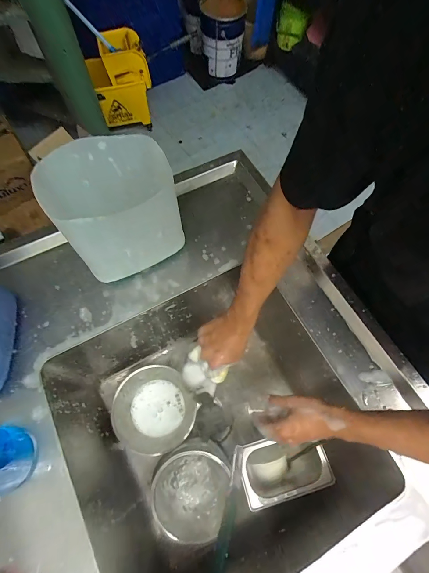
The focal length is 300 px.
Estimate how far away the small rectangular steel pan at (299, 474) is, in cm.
64.8
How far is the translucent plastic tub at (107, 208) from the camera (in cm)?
52.7
